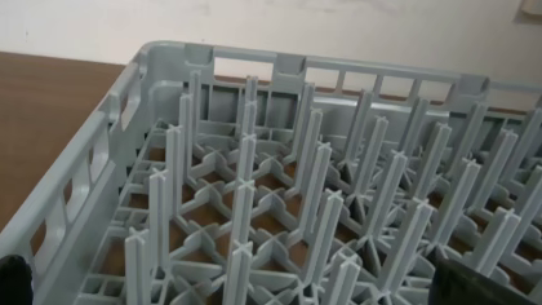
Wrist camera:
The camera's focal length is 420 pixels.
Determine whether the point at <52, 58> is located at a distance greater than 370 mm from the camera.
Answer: Yes
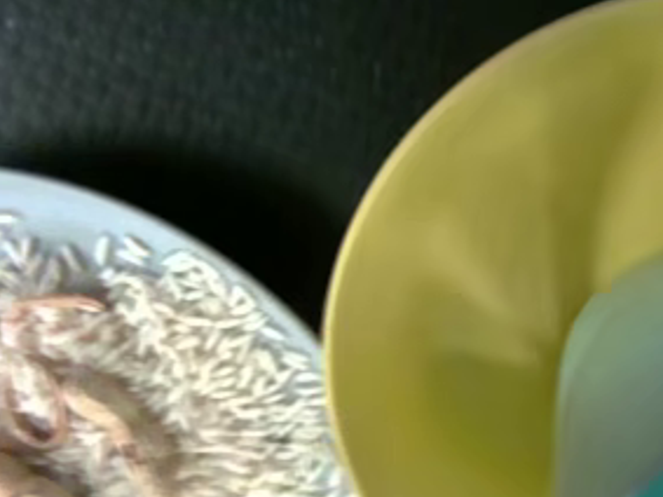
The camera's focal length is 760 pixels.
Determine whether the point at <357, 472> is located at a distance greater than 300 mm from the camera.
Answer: No
